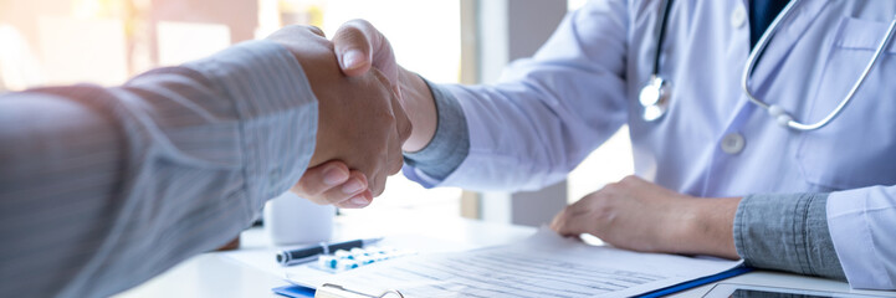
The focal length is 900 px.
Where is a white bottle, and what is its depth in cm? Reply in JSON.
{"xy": [297, 220], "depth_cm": 92.2}
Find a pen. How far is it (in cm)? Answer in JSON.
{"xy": [320, 251], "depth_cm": 82.8}
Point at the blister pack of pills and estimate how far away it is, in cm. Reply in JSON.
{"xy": [358, 257], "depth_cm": 79.6}
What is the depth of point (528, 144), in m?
0.98
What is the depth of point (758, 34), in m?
0.89
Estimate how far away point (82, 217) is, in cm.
47.2
